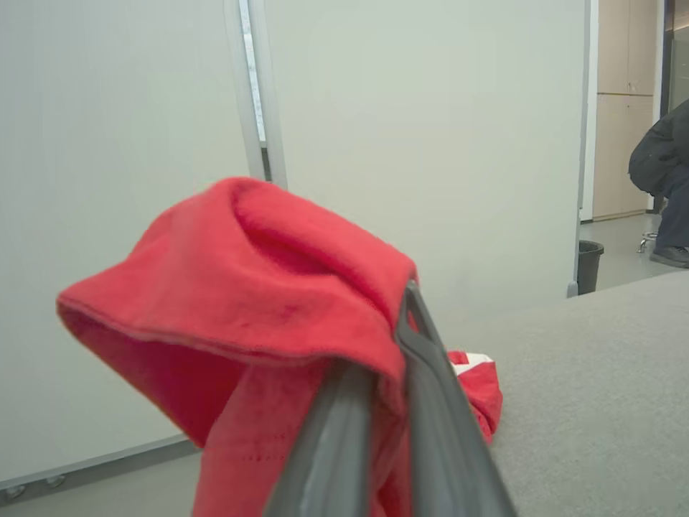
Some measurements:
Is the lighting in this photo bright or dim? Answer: The lighting is bright and fairly even.
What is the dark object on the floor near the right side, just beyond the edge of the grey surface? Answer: A bin
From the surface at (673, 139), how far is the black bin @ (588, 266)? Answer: 1343 millimeters
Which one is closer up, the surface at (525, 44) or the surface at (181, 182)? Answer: the surface at (181, 182)
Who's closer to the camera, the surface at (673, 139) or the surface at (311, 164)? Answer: the surface at (311, 164)
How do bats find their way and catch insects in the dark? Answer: Many bats use echolocation, making high-pitched sounds and listening for the echoes.
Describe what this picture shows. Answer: A gripper holds up a piece of red fabric over a grey surface, with pale panels behind it and part of a seated person in dark clothes at the right edge.
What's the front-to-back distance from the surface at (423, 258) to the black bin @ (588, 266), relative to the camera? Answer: 281 millimeters
